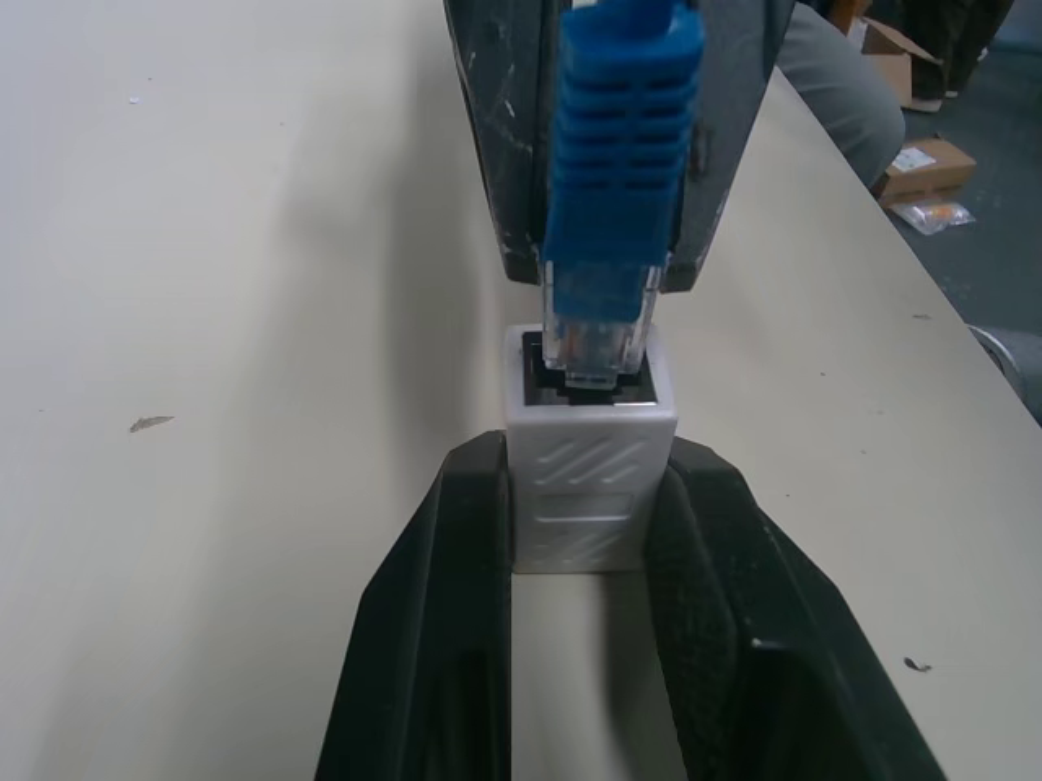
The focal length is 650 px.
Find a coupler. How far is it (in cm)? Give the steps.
Position in the image: (588, 474)
Opposite edges: (508, 449), (669, 449)
Size in pixels = 669 - 508 = 161 px
True size ≈ 2.0 cm
Depth = focal length · true size / size in pixels = 650 · 2.0 / 161 = 8.1 cm
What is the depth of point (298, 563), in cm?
10.2
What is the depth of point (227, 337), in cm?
13.5
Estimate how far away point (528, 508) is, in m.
0.086
